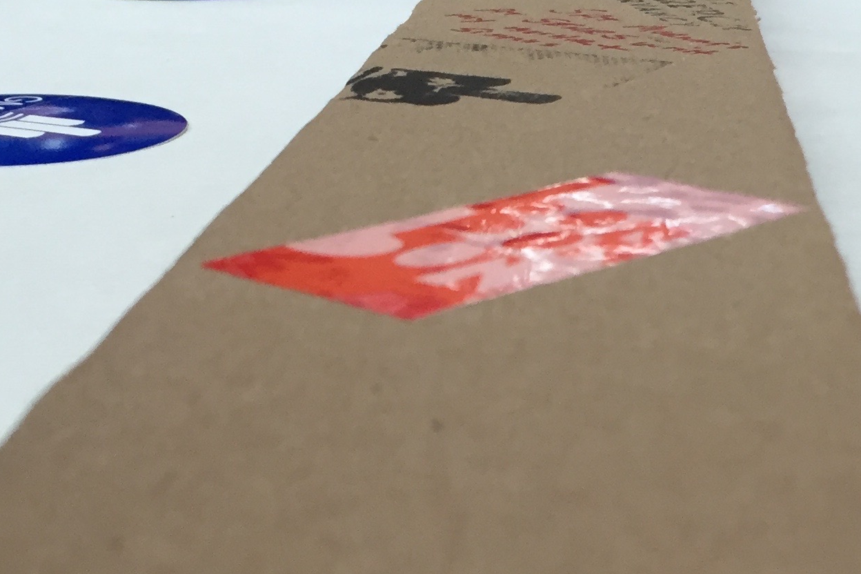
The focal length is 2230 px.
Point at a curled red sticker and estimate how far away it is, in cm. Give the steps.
Location: (504, 245)
Edge pixels: (211, 268), (797, 209)
Size in pixels = √((797 − 211)² + (268 − 209)²) = 589 px
Actual size ≈ 9.9 cm
Distance from the camera = focal length × actual size ÷ size in pixels = 2230 × 9.9 ÷ 589 = 37.5 cm
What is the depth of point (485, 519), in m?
0.30
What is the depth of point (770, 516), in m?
0.30
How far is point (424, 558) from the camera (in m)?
0.29
